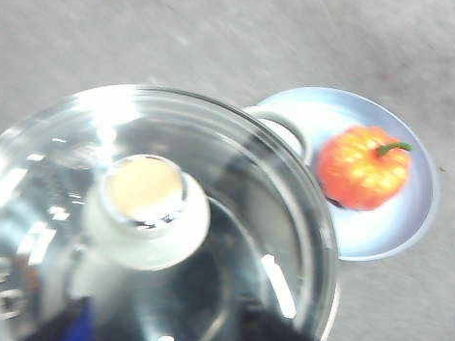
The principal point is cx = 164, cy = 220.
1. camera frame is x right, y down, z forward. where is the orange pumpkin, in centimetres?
[17.9, -4.8, 39.9]
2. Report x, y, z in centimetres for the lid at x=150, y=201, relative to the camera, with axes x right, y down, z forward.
[-0.8, -1.0, 22.4]
